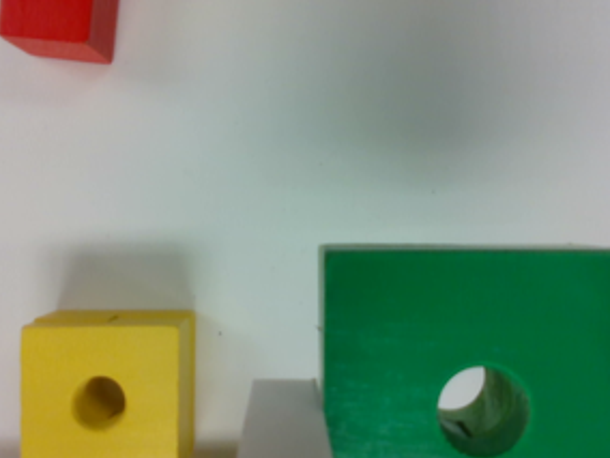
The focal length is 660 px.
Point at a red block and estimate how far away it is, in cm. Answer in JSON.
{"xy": [61, 7], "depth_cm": 19.9}
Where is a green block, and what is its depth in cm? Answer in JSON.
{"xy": [477, 340], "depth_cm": 10.9}
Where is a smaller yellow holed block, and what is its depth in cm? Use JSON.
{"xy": [106, 392], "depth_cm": 21.4}
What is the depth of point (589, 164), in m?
0.228
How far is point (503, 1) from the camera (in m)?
0.226
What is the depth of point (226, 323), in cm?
22.7
